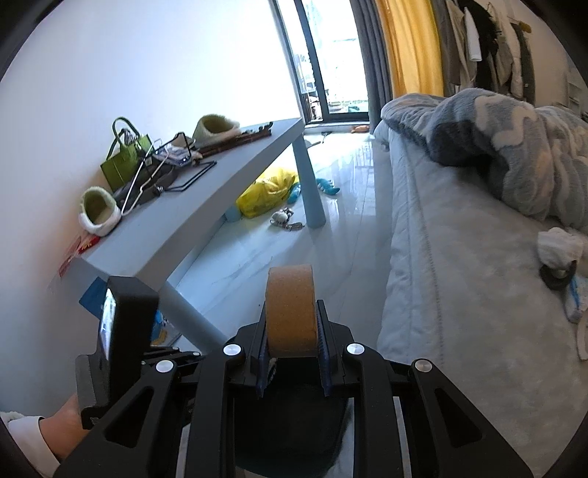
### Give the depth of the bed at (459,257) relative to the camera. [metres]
0.177 m

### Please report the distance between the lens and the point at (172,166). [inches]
19.9 in

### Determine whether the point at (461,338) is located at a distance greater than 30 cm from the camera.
No

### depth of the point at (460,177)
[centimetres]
26.2 cm

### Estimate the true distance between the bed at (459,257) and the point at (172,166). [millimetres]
624 mm

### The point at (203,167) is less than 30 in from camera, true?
Yes

